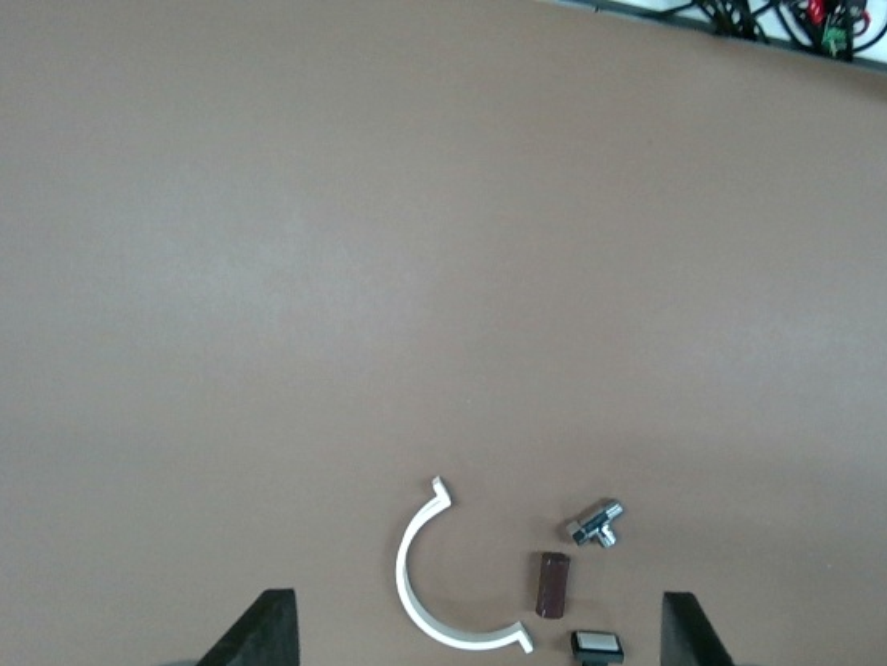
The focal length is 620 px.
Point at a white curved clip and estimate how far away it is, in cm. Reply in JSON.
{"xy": [465, 641], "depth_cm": 62.8}
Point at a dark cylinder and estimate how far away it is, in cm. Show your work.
Position in the image: (554, 573)
Endpoints: (549, 617), (556, 553)
Size in the image = √((556 - 549)² + (617 - 553)²) = 64 px
Actual size ≈ 6.4 cm
Depth = focal length × actual size / size in the image = 620 × 6.4 / 64 = 62.0 cm
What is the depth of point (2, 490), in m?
0.600
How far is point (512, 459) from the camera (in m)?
0.635
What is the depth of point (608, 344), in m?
0.636
